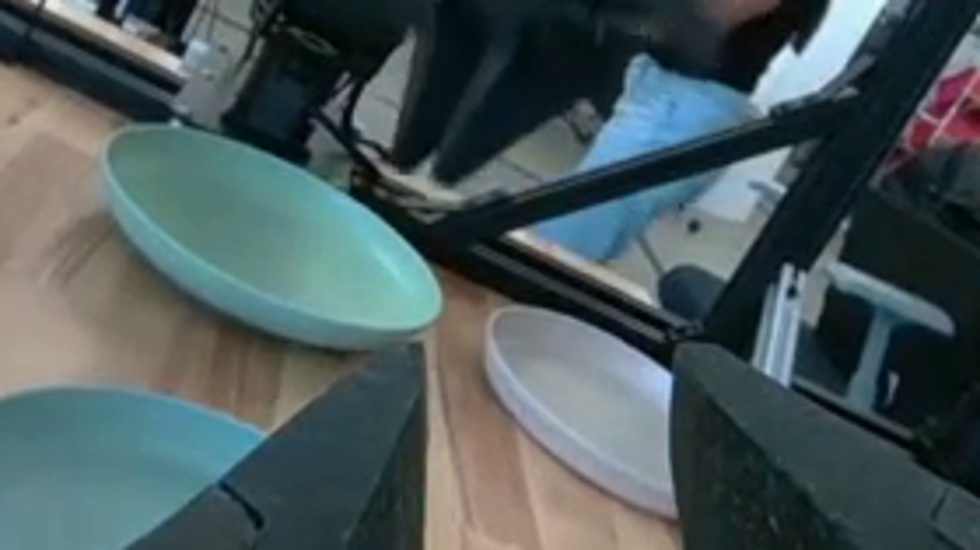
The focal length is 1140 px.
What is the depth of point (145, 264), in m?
0.56
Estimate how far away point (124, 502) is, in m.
0.39
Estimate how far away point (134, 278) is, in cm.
54.9
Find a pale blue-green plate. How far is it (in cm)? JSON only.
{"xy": [271, 246], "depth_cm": 66.1}
